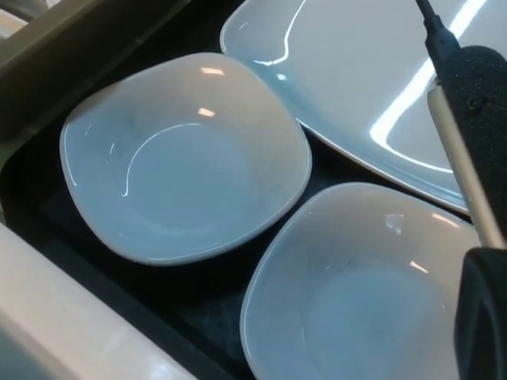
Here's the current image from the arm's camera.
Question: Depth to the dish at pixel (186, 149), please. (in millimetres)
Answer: 399 millimetres.

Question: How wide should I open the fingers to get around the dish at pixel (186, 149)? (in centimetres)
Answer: 12 centimetres.

